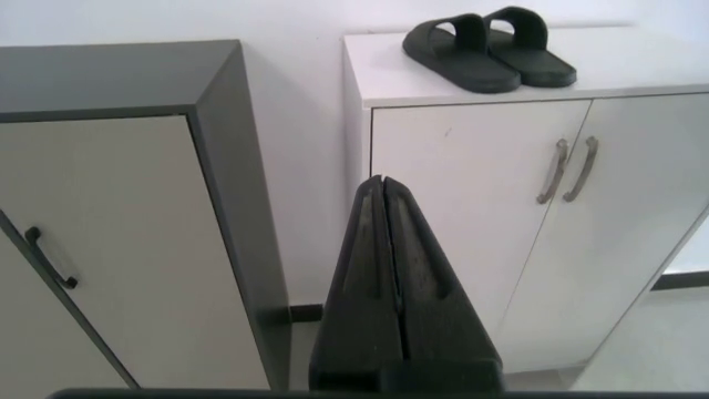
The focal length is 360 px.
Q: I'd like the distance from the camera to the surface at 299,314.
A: 39.2 inches
